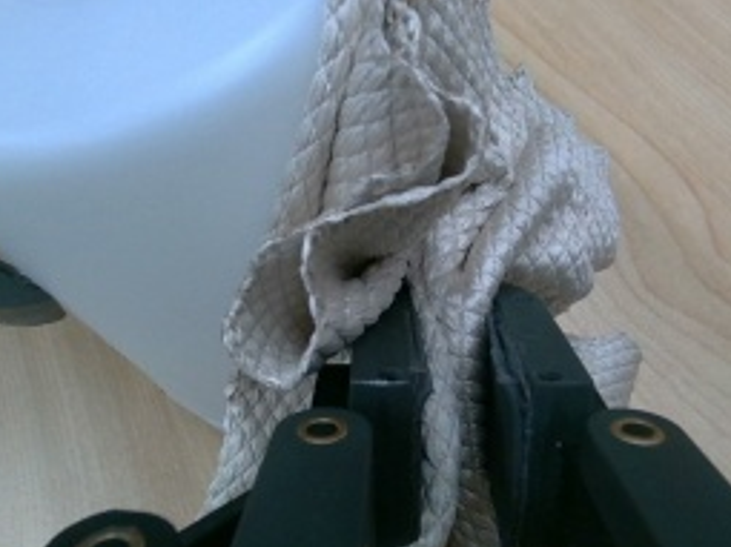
depth from camera for the crumpled beige quilted cloth at [460, 207]
It's 3.9 in away.
Compared with the container at [55, 136], is the spot at [672, 376] closer to the camera?
No
Tell me the distance between the camera and the spot at [156, 531].
The spot at [156, 531] sits about 2.3 in away.
Camera distance of the spot at [563, 196]?
Approximately 4.2 in.
Depth estimate for the spot at [402, 385], please.
Approximately 2.9 in.
In three-dimensional space, how far apart are the crumpled beige quilted cloth at [460, 207] and the spot at [391, 502]?
approx 1.8 in
Can you tell how far the spot at [101, 104] is from the camera?
Somewhere near 3.0 in.
